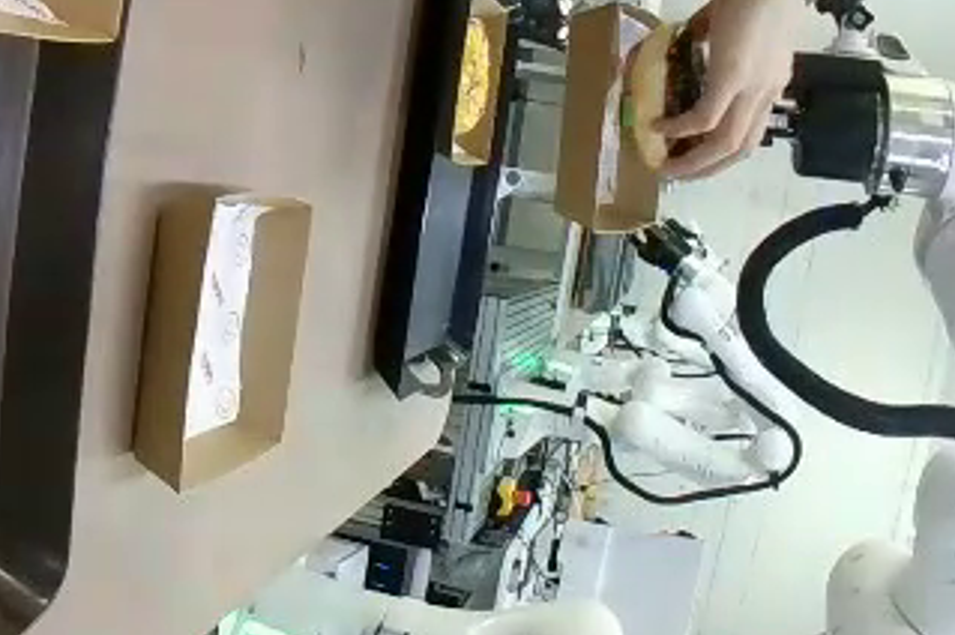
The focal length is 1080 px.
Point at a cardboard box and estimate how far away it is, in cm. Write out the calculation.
Position in the image: (606, 184)
Opposite edges: (607, 4), (607, 232)
Size in the image = 232 - 4 = 228 px
True size ~ 14.2 cm
Depth = focal length * true size / size in the image = 1080 * 14.2 / 228 = 67.3 cm
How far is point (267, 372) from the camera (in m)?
0.646
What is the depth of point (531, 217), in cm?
292.0
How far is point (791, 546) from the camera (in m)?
4.234
